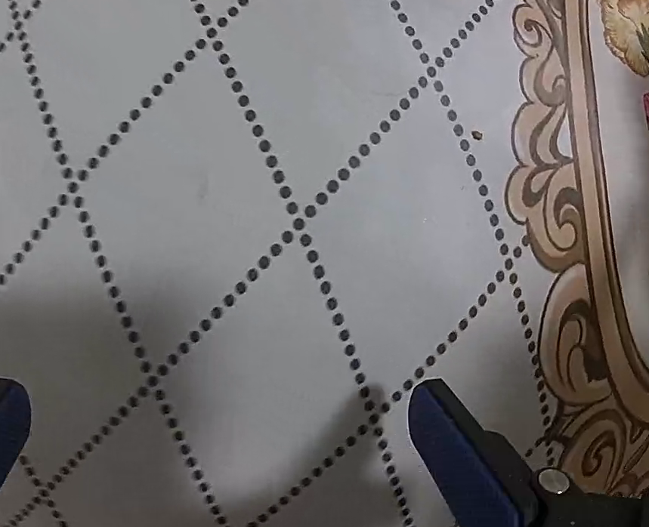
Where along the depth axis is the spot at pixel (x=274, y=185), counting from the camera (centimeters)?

12.8

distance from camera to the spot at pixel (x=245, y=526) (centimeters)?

13.4

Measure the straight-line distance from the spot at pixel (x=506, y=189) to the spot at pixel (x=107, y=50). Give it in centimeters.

13.0

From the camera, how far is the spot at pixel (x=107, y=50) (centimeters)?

11.9

